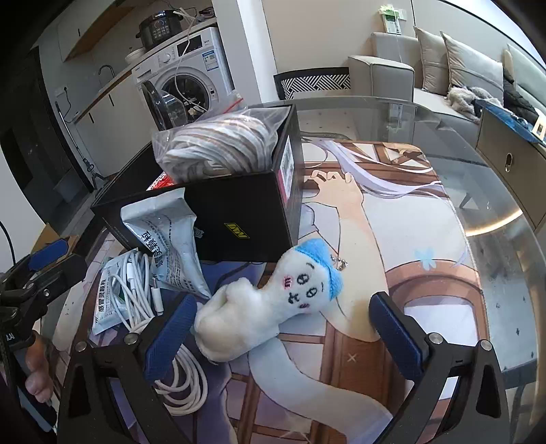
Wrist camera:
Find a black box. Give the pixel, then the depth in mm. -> (239,208), 110 mm
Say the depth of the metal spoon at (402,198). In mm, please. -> There isn't a metal spoon in this view.
